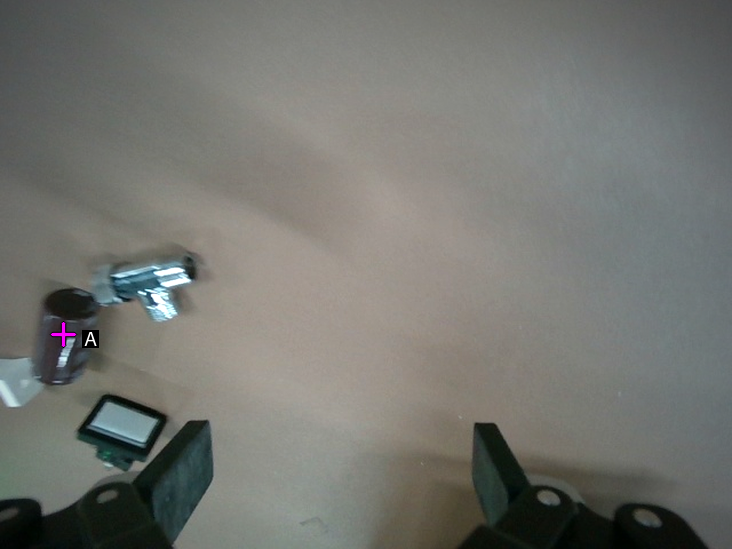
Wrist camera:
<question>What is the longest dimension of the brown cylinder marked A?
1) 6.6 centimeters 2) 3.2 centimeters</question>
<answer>1)</answer>
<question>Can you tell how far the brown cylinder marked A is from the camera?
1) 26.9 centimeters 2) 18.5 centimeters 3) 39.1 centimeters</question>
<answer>1)</answer>
